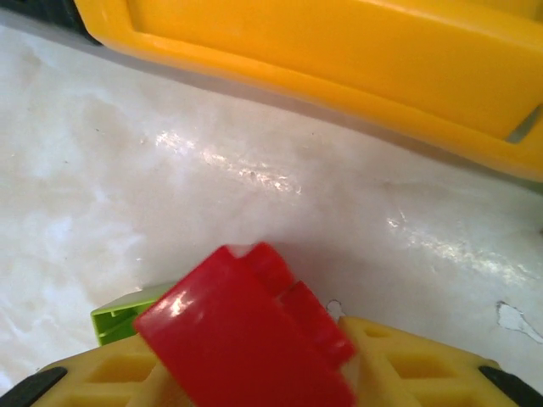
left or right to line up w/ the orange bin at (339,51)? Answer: right
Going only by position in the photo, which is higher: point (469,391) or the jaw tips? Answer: the jaw tips
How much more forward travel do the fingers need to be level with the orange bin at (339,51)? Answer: 0.7 centimeters
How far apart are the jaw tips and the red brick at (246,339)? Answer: 3.8 centimeters
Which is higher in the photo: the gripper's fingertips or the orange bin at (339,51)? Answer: the orange bin at (339,51)
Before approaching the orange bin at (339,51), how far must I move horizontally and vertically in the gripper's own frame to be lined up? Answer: right: 1.3 centimeters, up: 7.2 centimeters
